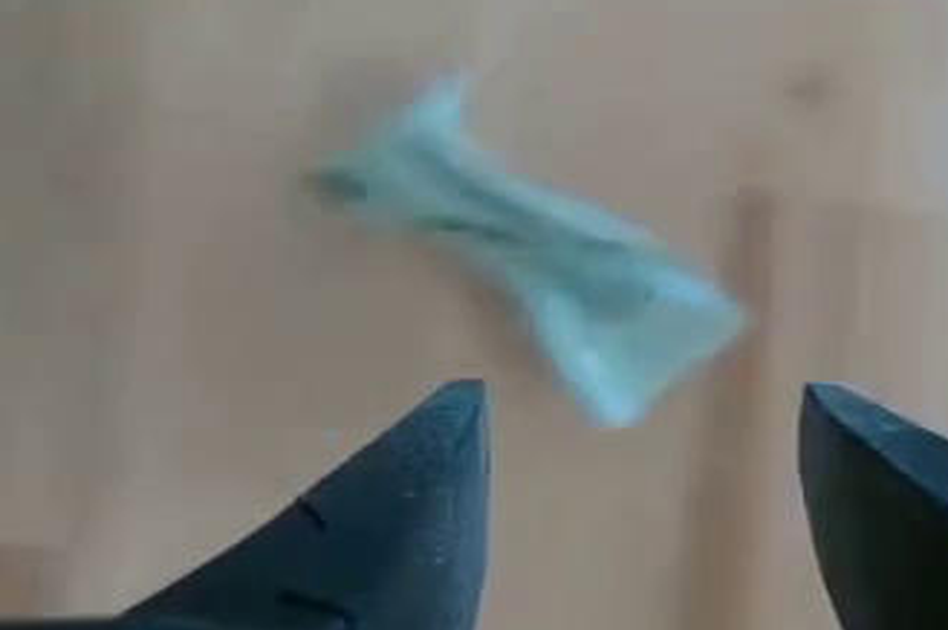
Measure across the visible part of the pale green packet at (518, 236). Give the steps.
Real size ≈ 6.1 cm
Opposite edges: (386, 124), (681, 374)
Size in the image = √((681 − 386)² + (374 − 124)²) = 387 px
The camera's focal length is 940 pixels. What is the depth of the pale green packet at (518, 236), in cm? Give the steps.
Depth = focal length × real size / size in the image = 940 × 6.1 / 387 = 14.8 cm
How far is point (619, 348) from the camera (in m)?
0.149
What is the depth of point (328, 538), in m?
0.069
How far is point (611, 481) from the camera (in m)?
0.152
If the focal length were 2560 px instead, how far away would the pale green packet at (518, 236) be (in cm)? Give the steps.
Depth = focal length × real size / size in the image = 2560 × 6.1 / 387 = 40.4 cm
